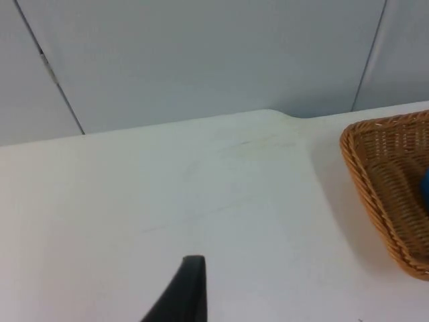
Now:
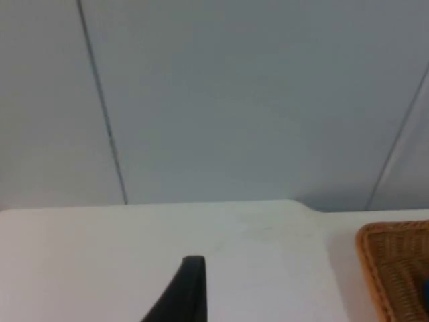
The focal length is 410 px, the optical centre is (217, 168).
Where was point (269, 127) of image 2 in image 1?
[230, 21]
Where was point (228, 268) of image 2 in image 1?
[204, 191]
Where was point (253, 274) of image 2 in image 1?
[231, 194]
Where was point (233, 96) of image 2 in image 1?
out of view
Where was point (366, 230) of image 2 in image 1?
[352, 130]
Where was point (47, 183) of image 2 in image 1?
out of view
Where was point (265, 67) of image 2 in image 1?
out of view
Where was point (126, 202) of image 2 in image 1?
[82, 132]
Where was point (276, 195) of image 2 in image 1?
[250, 106]
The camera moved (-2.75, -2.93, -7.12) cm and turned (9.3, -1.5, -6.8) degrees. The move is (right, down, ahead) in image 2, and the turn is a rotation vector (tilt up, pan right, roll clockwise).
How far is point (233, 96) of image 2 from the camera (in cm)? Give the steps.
In image 1: out of view, so can't triangulate
Estimated depth ≈ 51.0 cm
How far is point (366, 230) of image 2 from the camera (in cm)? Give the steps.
In image 1: (352, 130)
Lens distortion: small
With the camera's turn undone = (352, 130) rotated by (-9.3, 1.5, 6.8) degrees = (364, 214)
Shift in y = 214 - 230 = -16 px
Pixels from centre = 214 - 168 = 46 px
Depth = (focal length × move down - pixels from centre × move ahead) / shift = (410 × (-2.93) - 46 × (-7.12)) / (-16) = (-1201.3 - (-327.52)) / (-16) = -873.78 / (-16) = 54.6 cm
